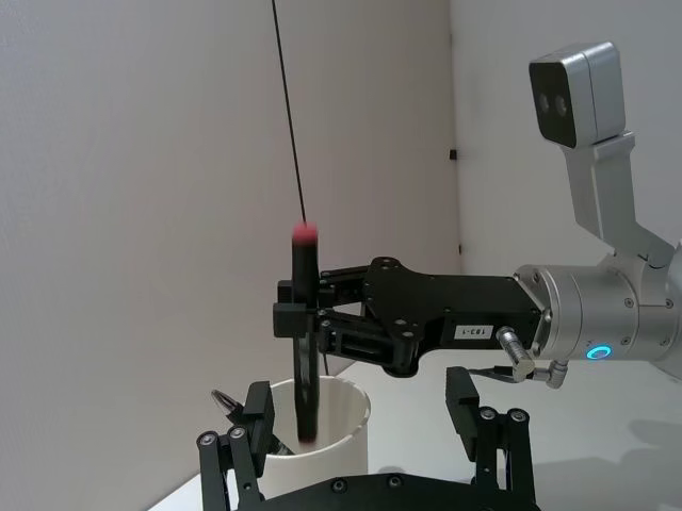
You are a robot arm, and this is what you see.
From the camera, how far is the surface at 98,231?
312 mm
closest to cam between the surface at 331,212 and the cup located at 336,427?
the cup located at 336,427
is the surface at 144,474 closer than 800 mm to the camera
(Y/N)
Y
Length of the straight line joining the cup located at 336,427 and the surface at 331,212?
283 mm
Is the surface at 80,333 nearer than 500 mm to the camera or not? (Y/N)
Y
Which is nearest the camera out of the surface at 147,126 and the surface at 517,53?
the surface at 147,126
